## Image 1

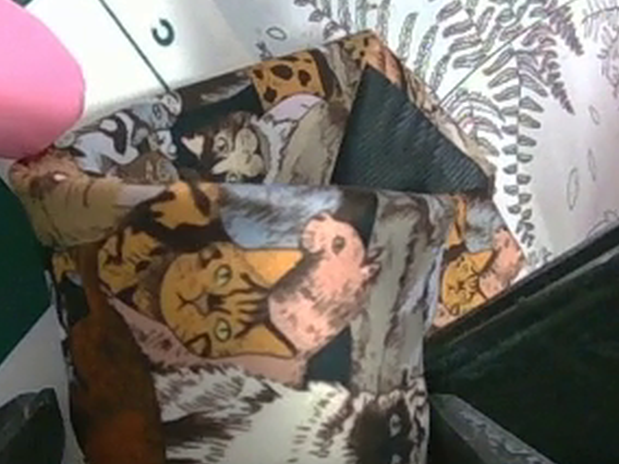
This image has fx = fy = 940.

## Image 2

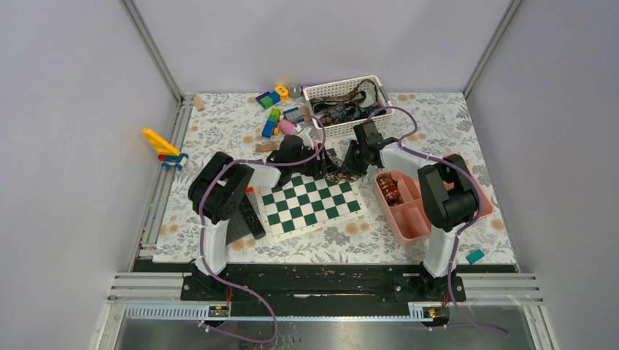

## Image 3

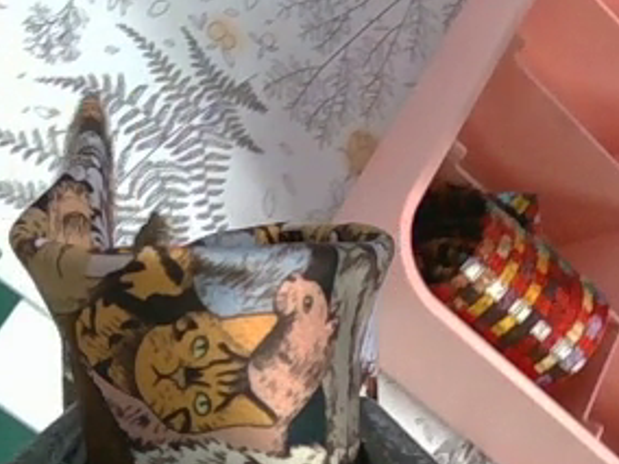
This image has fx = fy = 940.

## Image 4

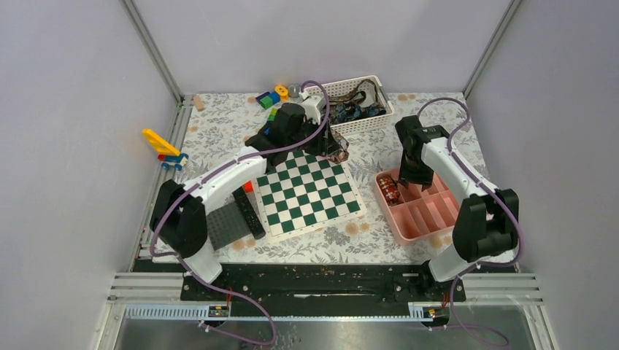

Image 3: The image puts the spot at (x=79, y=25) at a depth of 370 millimetres.
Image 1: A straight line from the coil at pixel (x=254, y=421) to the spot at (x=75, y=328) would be 25 millimetres long.
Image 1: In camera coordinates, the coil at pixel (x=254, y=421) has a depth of 101 millimetres.
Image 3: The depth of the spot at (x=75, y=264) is 100 millimetres.
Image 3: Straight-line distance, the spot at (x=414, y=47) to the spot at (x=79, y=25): 165 millimetres.
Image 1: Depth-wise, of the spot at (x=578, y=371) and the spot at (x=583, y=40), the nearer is the spot at (x=578, y=371).
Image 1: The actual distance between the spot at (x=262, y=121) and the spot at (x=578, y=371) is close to 74 millimetres.
